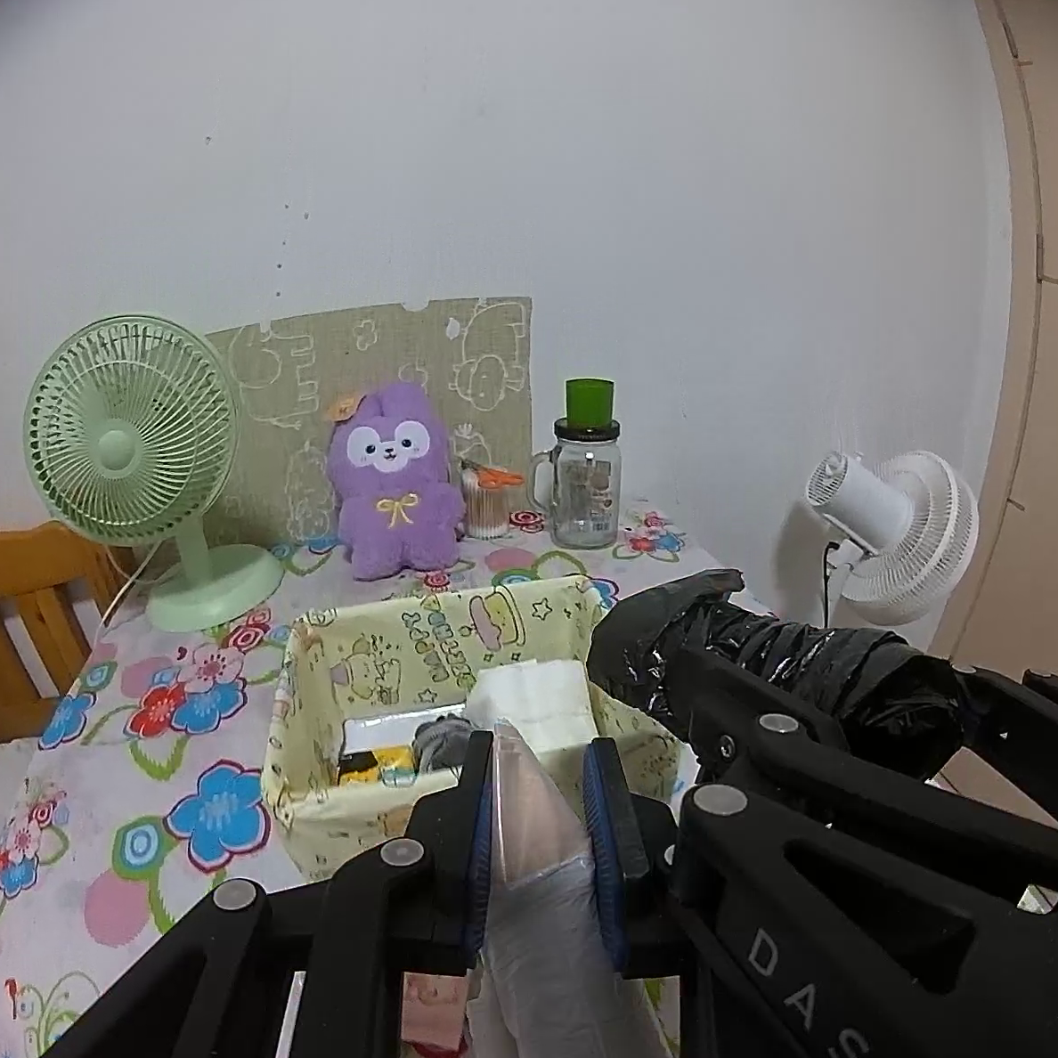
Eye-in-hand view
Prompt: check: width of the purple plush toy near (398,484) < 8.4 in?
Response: yes

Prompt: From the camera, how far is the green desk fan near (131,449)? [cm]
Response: The camera is 34.3 cm from the green desk fan near (131,449).

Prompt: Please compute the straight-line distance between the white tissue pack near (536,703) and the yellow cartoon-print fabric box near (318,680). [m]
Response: Looks like 0.138 m.

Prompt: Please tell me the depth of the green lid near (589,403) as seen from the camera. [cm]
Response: It's 54.2 cm away.

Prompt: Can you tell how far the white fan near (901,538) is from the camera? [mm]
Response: The camera is 671 mm from the white fan near (901,538).

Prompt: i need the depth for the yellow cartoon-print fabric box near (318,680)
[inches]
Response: Its depth is about 12.7 in.

